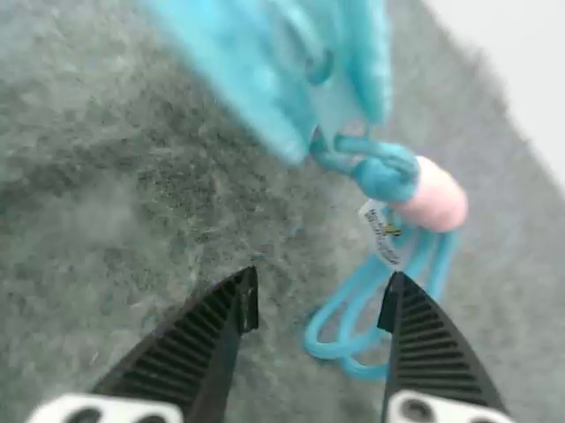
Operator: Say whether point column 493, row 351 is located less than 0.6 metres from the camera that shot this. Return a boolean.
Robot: true
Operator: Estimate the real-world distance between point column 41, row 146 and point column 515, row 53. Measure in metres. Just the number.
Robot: 0.389
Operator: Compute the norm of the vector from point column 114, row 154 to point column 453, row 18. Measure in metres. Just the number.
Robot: 0.360
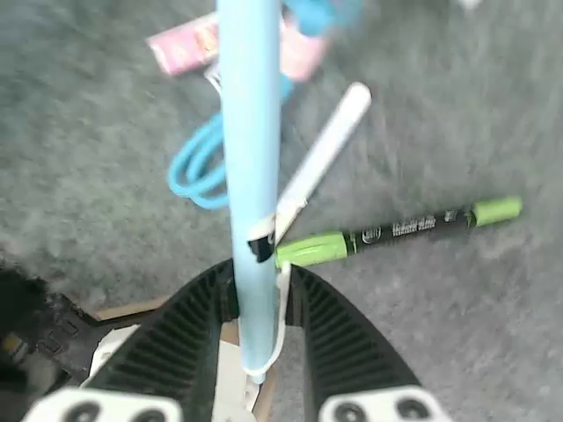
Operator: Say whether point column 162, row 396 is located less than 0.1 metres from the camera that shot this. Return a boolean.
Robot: true
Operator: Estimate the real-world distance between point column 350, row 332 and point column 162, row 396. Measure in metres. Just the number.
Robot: 0.045
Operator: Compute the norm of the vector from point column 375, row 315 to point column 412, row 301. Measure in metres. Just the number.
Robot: 0.024
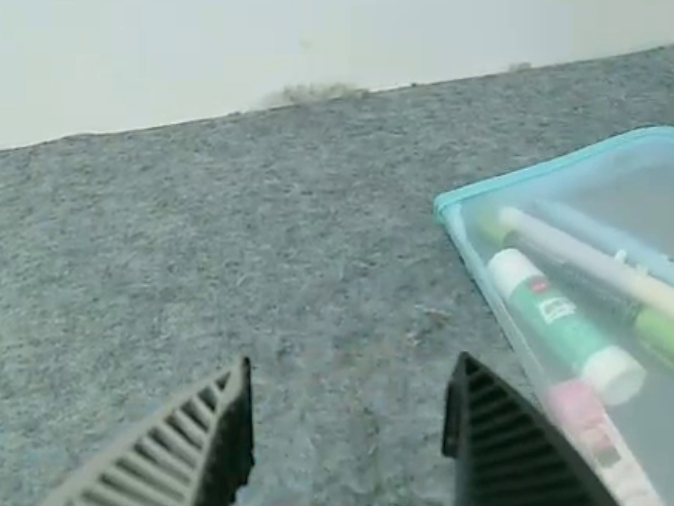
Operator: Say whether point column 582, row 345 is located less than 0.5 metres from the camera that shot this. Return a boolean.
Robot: true
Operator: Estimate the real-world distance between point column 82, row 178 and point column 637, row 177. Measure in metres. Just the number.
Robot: 0.314
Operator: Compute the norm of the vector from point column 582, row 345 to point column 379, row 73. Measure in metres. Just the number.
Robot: 0.272
